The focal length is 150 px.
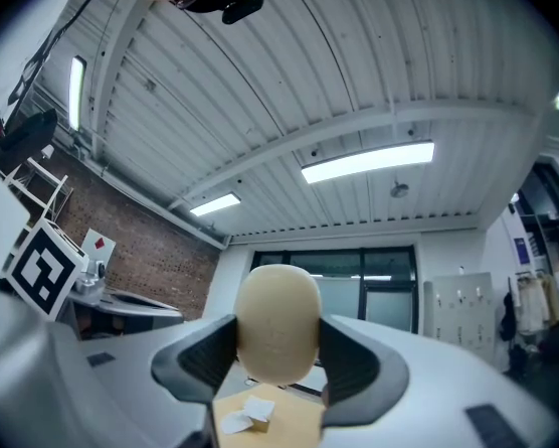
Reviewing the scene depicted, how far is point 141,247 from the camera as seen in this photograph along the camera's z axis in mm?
2404

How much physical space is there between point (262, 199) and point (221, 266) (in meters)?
2.372

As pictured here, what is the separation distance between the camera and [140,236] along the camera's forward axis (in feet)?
7.944

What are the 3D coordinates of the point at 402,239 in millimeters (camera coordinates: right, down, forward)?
(2019, 203, 2081)

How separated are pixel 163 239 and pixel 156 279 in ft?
2.903

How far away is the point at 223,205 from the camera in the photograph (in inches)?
82.93

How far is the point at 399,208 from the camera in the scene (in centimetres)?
192.3

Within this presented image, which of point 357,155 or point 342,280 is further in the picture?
point 342,280

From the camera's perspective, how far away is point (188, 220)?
3.344 meters

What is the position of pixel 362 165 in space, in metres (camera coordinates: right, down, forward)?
(0.692, -0.501, 1.160)

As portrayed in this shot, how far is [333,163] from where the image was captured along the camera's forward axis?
121.9 centimetres

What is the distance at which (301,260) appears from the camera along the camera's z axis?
316.4 centimetres

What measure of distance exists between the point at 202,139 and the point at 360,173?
6.277 feet

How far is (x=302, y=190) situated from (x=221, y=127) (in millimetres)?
1281

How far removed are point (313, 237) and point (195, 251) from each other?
2.842m

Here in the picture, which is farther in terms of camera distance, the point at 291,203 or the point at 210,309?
the point at 210,309

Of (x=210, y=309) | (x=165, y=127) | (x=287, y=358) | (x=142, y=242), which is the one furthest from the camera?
(x=210, y=309)

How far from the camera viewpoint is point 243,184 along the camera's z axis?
7.316 feet

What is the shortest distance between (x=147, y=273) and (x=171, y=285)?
0.607 meters

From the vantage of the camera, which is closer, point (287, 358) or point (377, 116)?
point (287, 358)

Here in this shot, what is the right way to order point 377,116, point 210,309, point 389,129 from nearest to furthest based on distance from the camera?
point 377,116
point 389,129
point 210,309

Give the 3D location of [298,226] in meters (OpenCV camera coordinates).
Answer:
(0.369, 0.038, 2.984)

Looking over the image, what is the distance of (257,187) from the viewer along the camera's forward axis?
2228 mm
